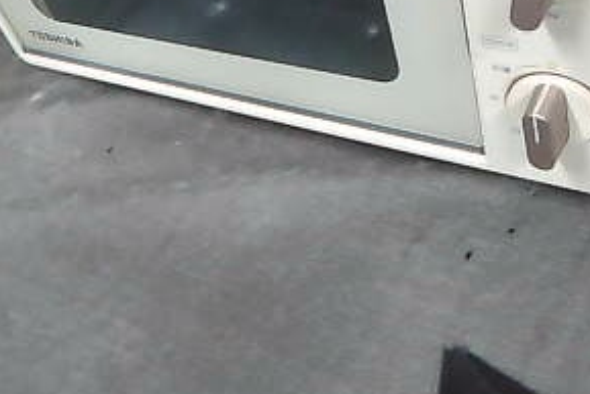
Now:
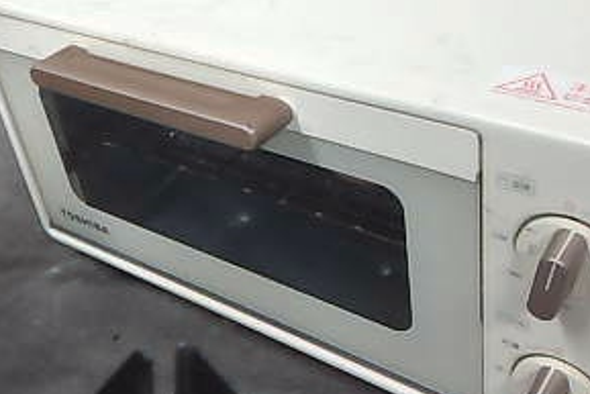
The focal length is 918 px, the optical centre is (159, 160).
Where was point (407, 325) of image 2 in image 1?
[394, 74]
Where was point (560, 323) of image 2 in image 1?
[548, 33]
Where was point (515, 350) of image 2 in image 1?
[507, 74]
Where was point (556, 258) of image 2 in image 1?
out of view
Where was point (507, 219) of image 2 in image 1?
out of view
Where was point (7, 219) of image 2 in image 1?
out of view
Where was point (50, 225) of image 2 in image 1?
[23, 50]
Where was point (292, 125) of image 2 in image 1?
out of view
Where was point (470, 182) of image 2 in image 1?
out of view
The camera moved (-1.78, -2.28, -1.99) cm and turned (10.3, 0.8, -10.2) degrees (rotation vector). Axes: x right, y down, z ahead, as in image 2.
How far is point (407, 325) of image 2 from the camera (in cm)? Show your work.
In image 1: (394, 74)
Lens distortion: small
Corrected for the turn = (394, 74) rotated by (-10.3, -0.8, 10.2) degrees = (378, 281)
Parallax in y = 281 − 325 = -44 px
Pixels from centre = 281 − 160 = 121 px
Depth = (focal length × move down − pixels from centre × move ahead) ÷ parallax = (918 × (-2.28) − 121 × (-1.99)) ÷ (-44) = (-2093.04 − (-240.79)) ÷ (-44) = -1852.25 ÷ (-44) = 42.1 cm
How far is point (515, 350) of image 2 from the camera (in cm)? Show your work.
In image 1: (507, 74)
Lens distortion: small
Corrected for the turn = (507, 74) rotated by (-10.3, -0.8, 10.2) degrees = (489, 301)
Parallax in y = 301 − 350 = -49 px
Pixels from centre = 301 − 160 = 141 px
Depth = (focal length × move down − pixels from centre × move ahead) ÷ parallax = (918 × (-2.28) − 141 × (-1.99)) ÷ (-49) = (-2093.04 − (-280.59)) ÷ (-49) = -1812.45 ÷ (-49) = 37.0 cm
